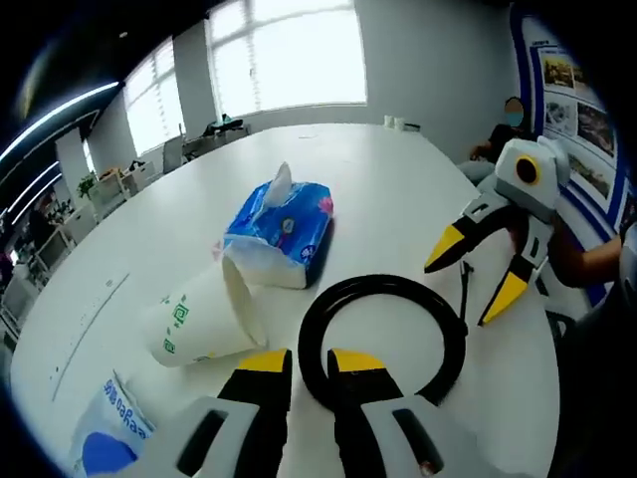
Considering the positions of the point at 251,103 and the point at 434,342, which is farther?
the point at 251,103

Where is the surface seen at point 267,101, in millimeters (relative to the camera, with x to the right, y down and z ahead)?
(-492, -1586, 1765)

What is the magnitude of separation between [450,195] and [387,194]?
13.4 cm

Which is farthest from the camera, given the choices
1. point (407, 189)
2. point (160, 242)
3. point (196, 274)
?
point (407, 189)

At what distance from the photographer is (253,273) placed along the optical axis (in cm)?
20.3

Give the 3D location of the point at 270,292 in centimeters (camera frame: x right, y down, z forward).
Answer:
(-4.3, 3.9, 20.1)

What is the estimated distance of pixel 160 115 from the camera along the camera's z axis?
205.6 cm

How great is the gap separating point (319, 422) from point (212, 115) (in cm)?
281.2

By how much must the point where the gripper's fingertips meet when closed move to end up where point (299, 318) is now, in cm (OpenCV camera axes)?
(-1.0, 0.6, 5.2)

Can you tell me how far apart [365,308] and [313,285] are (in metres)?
0.056

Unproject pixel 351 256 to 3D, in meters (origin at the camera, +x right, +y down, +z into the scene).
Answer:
(0.041, 0.005, 0.229)

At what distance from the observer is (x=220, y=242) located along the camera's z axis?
0.208 m

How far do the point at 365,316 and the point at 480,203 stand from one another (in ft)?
0.535

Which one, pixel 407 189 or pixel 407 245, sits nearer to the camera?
pixel 407 245

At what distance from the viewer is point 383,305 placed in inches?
6.94

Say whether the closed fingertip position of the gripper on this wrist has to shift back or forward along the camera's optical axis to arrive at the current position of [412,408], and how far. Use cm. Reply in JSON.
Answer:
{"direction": "back", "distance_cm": 7.5}

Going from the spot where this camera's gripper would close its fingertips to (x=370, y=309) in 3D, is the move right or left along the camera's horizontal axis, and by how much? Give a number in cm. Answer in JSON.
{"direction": "right", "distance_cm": 5.2}

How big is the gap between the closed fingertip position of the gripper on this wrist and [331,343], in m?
0.040

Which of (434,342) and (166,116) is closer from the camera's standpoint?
(434,342)

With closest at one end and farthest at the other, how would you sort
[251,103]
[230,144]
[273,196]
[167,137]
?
[273,196]
[230,144]
[251,103]
[167,137]

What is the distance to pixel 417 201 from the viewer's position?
0.316 meters

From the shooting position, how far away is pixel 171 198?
0.465m

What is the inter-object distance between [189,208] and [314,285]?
1.128ft

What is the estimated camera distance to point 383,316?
0.550 ft

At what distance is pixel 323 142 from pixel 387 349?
76.9 centimetres

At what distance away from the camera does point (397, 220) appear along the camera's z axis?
276 mm

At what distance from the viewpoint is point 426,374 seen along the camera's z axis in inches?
4.78
